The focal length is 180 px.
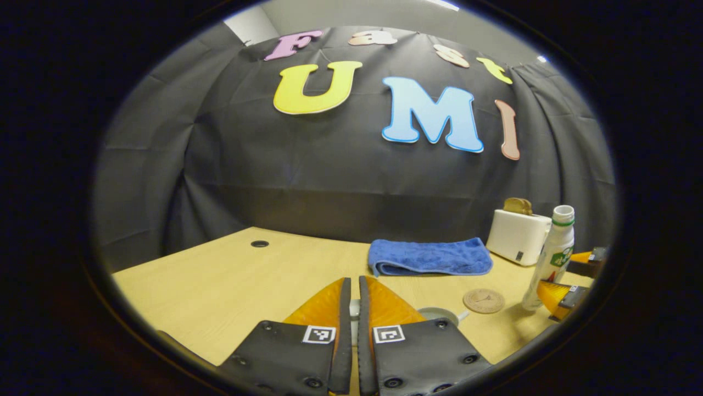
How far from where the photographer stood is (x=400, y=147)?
61.8 cm

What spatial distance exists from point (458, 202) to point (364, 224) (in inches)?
15.49

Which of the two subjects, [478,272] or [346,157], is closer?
[478,272]

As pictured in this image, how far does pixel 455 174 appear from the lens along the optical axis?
0.609 m

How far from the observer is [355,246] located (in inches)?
24.65

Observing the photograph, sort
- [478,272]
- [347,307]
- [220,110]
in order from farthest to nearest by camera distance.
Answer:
1. [220,110]
2. [478,272]
3. [347,307]

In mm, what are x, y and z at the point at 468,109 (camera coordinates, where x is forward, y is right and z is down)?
(558, 499, -468)

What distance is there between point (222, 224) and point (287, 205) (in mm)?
388

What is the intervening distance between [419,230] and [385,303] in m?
0.611

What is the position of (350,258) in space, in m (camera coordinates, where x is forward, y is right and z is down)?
(0.516, -0.014, 0.192)

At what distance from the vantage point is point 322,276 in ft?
1.245

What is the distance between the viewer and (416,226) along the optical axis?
25.81 inches

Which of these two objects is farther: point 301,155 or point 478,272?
point 301,155

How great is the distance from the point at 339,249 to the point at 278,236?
0.266 m

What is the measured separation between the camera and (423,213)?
644mm

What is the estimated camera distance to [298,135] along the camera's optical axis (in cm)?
64.0

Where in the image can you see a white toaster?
(518, 235)

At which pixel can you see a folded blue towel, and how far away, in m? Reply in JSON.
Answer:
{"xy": [430, 257], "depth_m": 0.446}

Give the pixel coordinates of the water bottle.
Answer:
(549, 257)

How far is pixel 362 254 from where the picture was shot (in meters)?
0.552

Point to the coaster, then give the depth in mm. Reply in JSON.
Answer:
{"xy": [483, 301], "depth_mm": 229}
